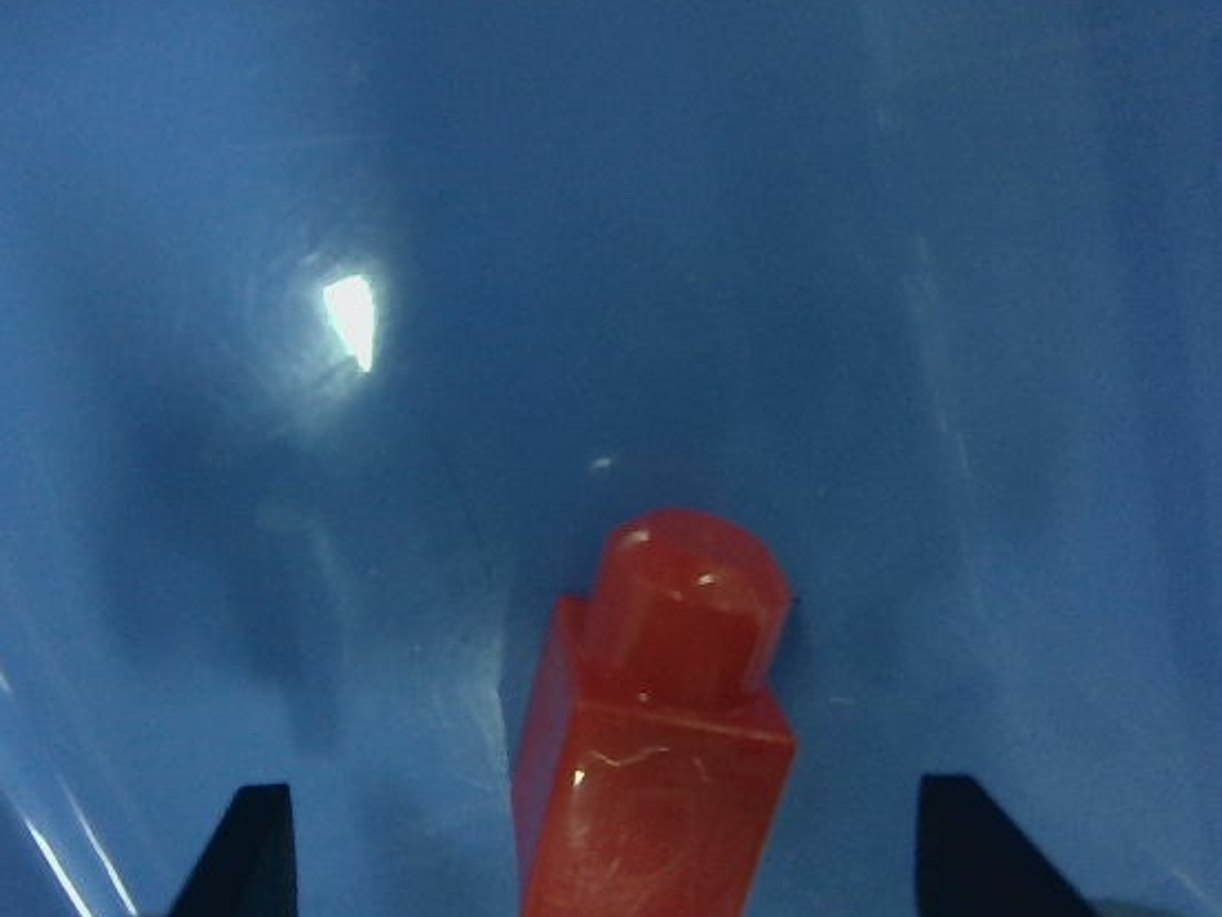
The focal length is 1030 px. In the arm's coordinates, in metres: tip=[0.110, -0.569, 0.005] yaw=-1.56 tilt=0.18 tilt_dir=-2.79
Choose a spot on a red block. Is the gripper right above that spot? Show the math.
Red block: at (658, 740)
Spot straight below the gripper: (599, 804)
Gap right in the picture ≈ 0.005 m
Gap up in the picture ≈ 0.023 m
Picture right, in the arm's axes = (cos(yaw), sin(yaw)) = (cos(-1.56), sin(-1.56)) = (0.011, -1.000)
Picture up, in the arm's axes = (-sin(yaw), cos(yaw)) = (1.000, 0.011)
Move = gap right · picture right + gap up · picture up = 0.005 · (0.011, -1.000) + 0.023 · (1.000, 0.011) = (0.023, -0.005) m
New position = tip + move = (0.110, -0.569) + (0.023, -0.005) = (0.133, -0.574) m
Distance to move = √(0.023² + (-0.005)²) = 0.024 m
Lined up (within 0.02 m)? 0.024 ≥ 0.02, so no
